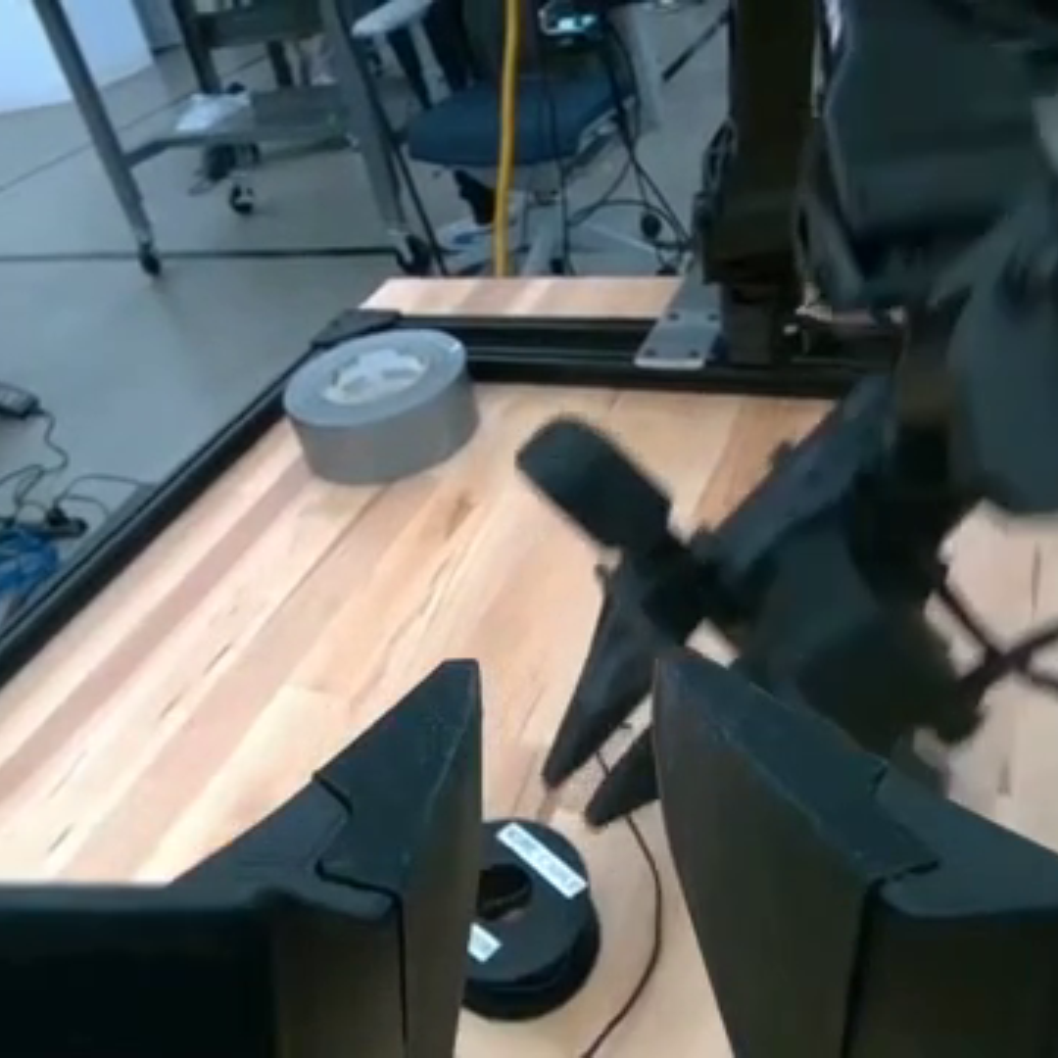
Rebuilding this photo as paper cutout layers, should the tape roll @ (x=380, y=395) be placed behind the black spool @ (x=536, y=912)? yes
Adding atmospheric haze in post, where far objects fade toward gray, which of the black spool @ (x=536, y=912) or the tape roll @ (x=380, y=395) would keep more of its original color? the black spool
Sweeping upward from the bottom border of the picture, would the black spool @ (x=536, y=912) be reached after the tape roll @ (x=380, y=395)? no
